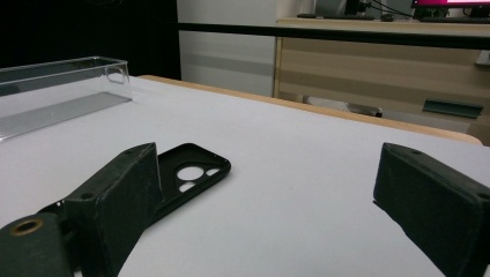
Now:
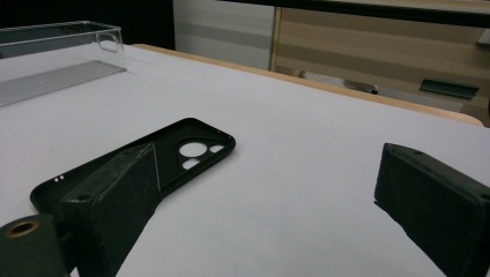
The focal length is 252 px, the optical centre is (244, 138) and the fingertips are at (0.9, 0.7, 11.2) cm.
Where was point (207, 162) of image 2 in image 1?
[203, 184]
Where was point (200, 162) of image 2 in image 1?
[196, 184]
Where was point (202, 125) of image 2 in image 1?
[200, 150]
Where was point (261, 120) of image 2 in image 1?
[258, 144]
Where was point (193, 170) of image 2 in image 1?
[189, 192]
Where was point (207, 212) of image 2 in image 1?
[200, 234]
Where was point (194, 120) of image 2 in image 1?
[193, 145]
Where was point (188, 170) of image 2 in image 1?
[184, 192]
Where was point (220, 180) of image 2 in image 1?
[214, 202]
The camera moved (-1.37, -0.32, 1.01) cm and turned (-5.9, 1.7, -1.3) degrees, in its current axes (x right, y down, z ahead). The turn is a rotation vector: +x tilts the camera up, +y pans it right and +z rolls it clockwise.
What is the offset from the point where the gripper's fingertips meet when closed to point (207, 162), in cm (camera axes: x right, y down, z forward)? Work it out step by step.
Match in image 1: (203, 184)
Lens distortion: small
Without the rotation = (203, 184) rotated by (5.9, -1.7, 1.3) degrees = (195, 157)
Disparity in x = 195 - 207 = -12 px
Pixels from centre = 195 - 244 = -49 px
Depth = (focal length × move right - pixels from centre × move ahead) / disparity = (252 × (-1.37) - (-49) × 1.01) / (-12) = (-345.24 - (-49.49)) / (-12) = -295.75 / (-12) = 24.6 cm
Right of the camera = (x - centre x) × depth / focal length = (207 - 244) × 24.6 / 252 = -3.6 cm
Down from the camera = (y - centre y) × depth / focal length = (162 - 138) × 24.6 / 252 = 2.3 cm
Offset = (right, down, depth) - fingertips = (-3.6, 2.3, 24.6) - (0.9, 0.7, 11.2) = (-4.5, 1.6, 13.4) cm
Between the fingers? no
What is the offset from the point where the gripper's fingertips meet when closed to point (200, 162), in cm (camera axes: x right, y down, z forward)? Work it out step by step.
Match in image 1: (196, 184)
Lens distortion: small
Without the rotation = (196, 184) rotated by (5.9, -1.7, 1.3) degrees = (188, 157)
Disparity in x = 188 - 200 = -12 px
Pixels from centre = 188 - 244 = -56 px
Depth = (focal length × move right - pixels from centre × move ahead) / disparity = (252 × (-1.37) - (-56) × 1.01) / (-12) = (-345.24 - (-56.56)) / (-12) = -288.68 / (-12) = 24.1 cm
Right of the camera = (x - centre x) × depth / focal length = (200 - 244) × 24.1 / 252 = -4.2 cm
Down from the camera = (y - centre y) × depth / focal length = (162 - 138) × 24.1 / 252 = 2.3 cm
Offset = (right, down, depth) - fingertips = (-4.2, 2.3, 24.1) - (0.9, 0.7, 11.2) = (-5.1, 1.6, 12.9) cm
Between the fingers? no
